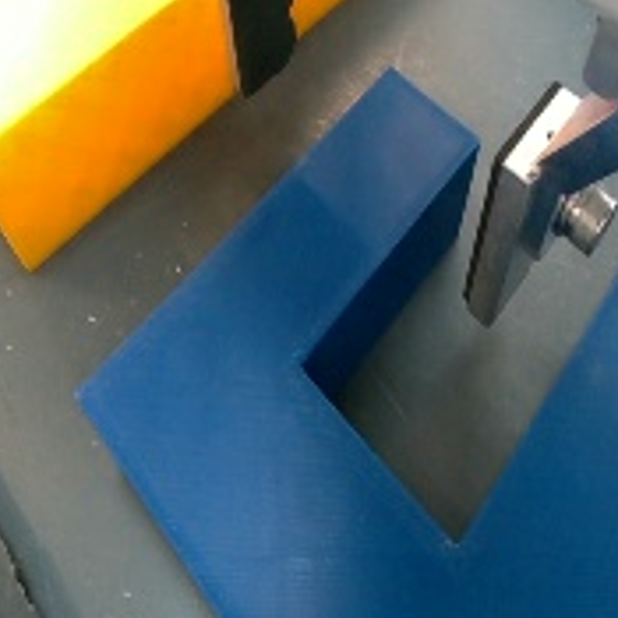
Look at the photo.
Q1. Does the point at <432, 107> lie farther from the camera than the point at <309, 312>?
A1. yep

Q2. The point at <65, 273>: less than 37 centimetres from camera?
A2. yep

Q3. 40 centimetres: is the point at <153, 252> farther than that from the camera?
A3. nope

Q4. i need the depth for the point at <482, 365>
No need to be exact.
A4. I'd estimate 14 centimetres.

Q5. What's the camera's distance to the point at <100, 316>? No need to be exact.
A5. About 16 centimetres.

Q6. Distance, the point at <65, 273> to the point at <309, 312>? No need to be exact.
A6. Around 8 centimetres, point to point.

